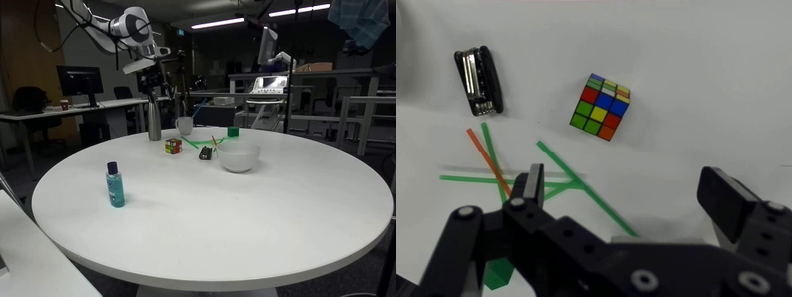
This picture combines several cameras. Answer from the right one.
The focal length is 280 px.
Estimate the actual length of the black multi-tool located at column 479, row 80.
A) 4.6 centimeters B) 2.4 centimeters C) 8.6 centimeters D) 1.3 centimeters
-> C
Is the black multi-tool located at column 479, row 80's width bigger than 10 centimeters?
A) No B) Yes
-> A
Give the 3D distance separating the cube located at column 599, row 109 and the orange straw located at column 487, row 158.
A) 20.5 centimeters B) 10.0 centimeters
-> A
